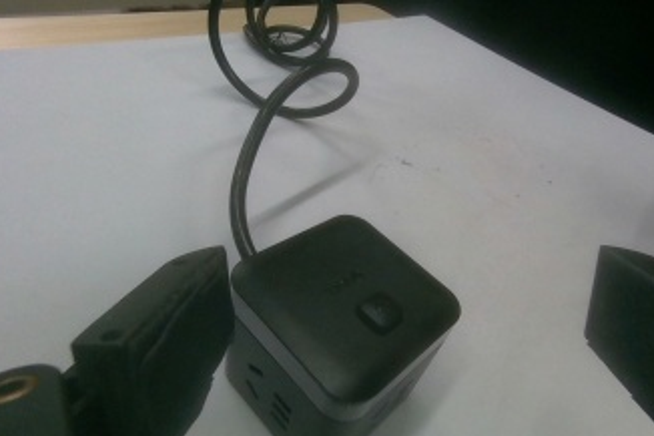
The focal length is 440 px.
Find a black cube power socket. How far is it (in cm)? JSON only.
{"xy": [348, 316], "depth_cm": 13.3}
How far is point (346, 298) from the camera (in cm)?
13.7
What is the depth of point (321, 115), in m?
0.31
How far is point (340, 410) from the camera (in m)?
0.12
